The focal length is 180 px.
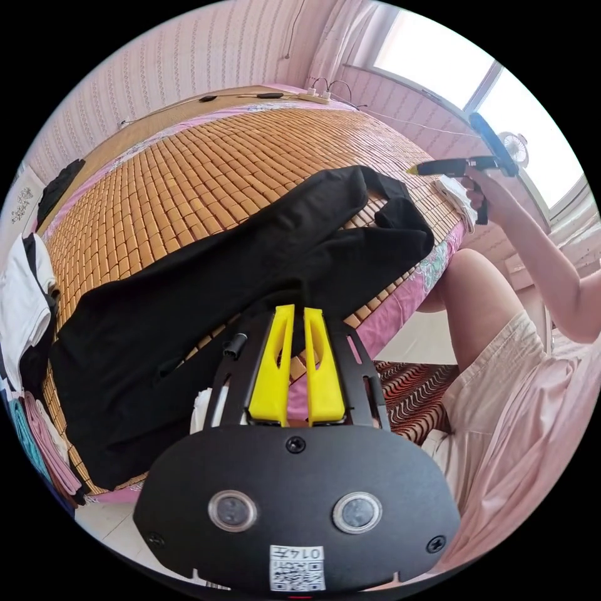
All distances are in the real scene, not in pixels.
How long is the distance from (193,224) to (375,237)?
1.056 feet

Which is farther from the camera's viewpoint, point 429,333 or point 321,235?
point 429,333

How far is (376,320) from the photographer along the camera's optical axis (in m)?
0.264

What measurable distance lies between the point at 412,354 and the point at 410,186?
903 millimetres

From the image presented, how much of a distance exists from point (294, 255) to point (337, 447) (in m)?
0.247

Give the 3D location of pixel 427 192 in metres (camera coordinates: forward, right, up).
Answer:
(0.428, 0.423, 0.385)

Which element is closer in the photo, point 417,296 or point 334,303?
point 334,303

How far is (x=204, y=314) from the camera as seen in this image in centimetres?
21.2

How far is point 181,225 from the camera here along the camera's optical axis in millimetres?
253

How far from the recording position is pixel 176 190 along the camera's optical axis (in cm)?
27.7

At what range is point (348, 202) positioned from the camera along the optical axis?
0.315m

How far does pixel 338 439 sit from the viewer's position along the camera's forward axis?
0.047 metres

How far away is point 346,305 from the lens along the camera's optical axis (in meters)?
0.249

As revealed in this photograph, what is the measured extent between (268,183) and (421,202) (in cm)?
43.3

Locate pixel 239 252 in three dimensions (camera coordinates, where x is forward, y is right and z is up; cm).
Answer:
(24.5, -9.3, 8.1)

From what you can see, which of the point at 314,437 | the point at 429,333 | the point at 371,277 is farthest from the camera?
the point at 429,333

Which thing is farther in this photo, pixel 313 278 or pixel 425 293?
pixel 425 293

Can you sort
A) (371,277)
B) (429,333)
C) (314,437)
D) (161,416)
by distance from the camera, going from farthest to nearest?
1. (429,333)
2. (371,277)
3. (161,416)
4. (314,437)

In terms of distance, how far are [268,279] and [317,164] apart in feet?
1.141

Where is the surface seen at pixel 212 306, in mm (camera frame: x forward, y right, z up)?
(217, -119, 1)

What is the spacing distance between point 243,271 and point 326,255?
12.6cm

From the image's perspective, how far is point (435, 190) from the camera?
17.73 inches

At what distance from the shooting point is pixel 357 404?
2.46 inches
